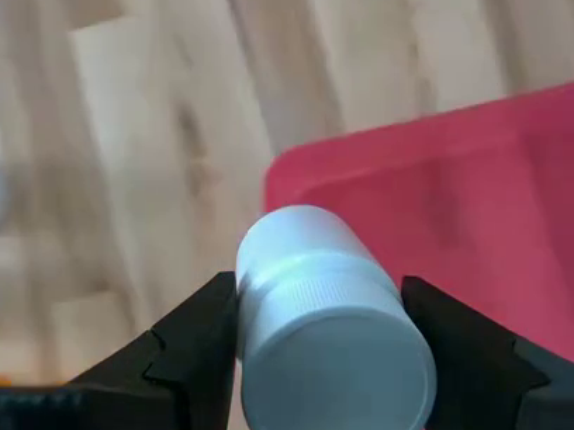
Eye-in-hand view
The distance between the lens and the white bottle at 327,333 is 0.076 meters.
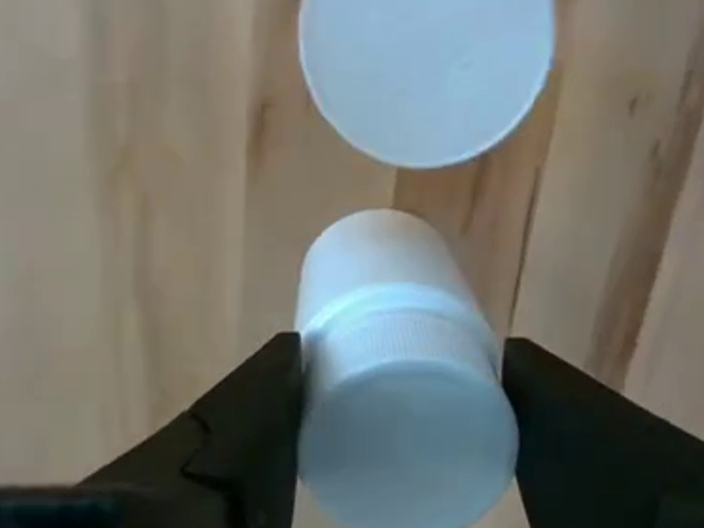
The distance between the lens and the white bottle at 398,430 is 0.093 meters.
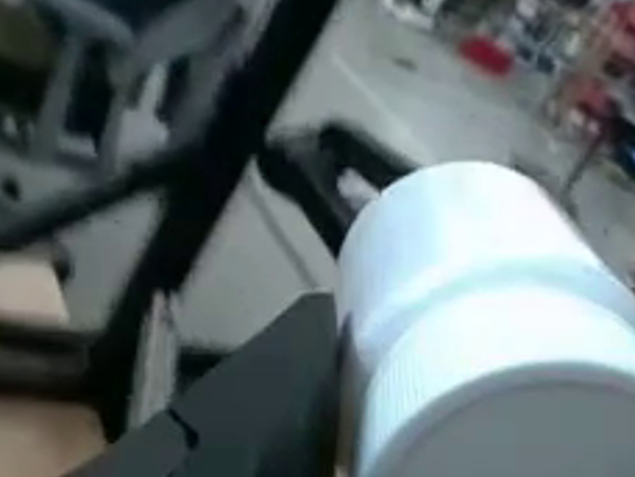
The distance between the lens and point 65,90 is 2.153 meters.
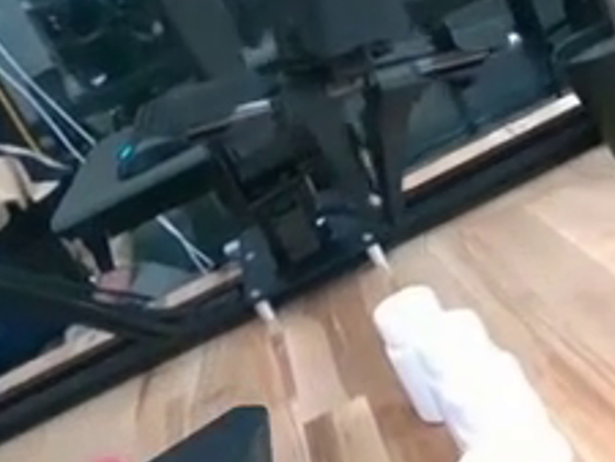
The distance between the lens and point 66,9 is 3.624 meters.
